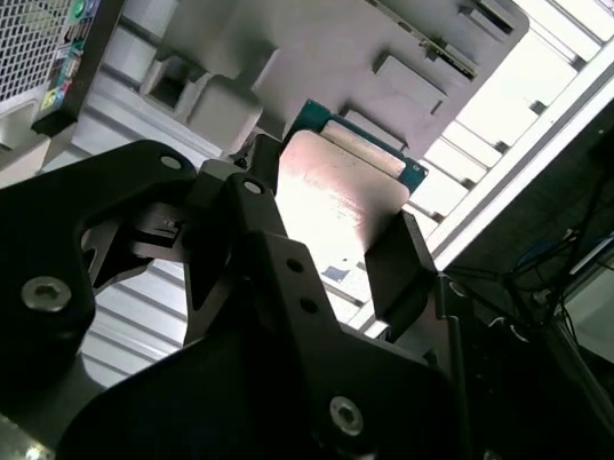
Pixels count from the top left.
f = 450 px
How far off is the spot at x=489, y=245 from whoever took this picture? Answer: ~138.2 cm
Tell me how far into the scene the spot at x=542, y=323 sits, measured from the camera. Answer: ~112.3 cm
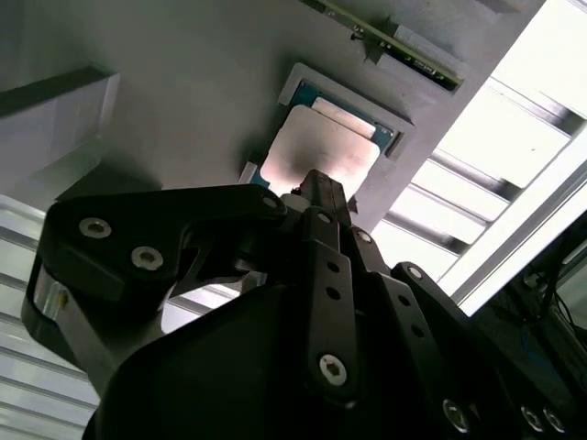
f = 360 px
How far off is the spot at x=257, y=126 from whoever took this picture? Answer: ~16.8 cm
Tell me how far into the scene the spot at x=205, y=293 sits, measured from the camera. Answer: ~23.5 cm
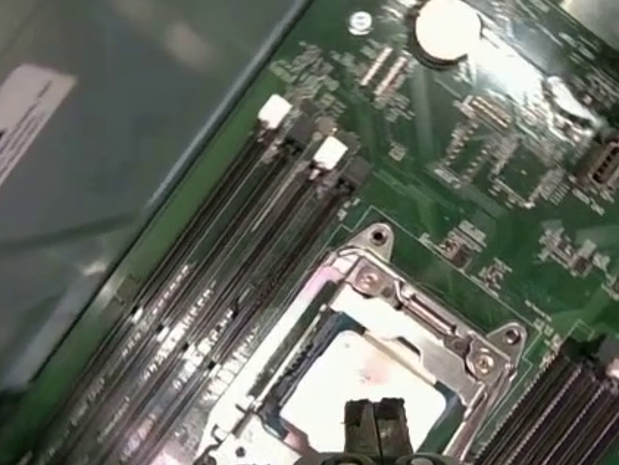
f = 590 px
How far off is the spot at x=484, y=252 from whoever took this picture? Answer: ~19.3 cm
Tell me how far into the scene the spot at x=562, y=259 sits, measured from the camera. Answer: ~19.2 cm
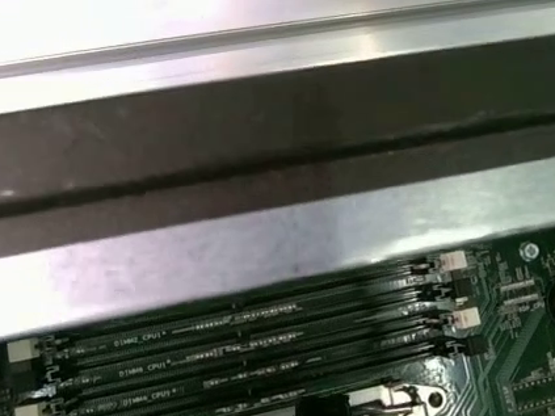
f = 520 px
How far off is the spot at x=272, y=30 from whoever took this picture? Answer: ~23.6 cm
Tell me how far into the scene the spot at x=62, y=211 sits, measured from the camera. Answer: ~4.4 cm
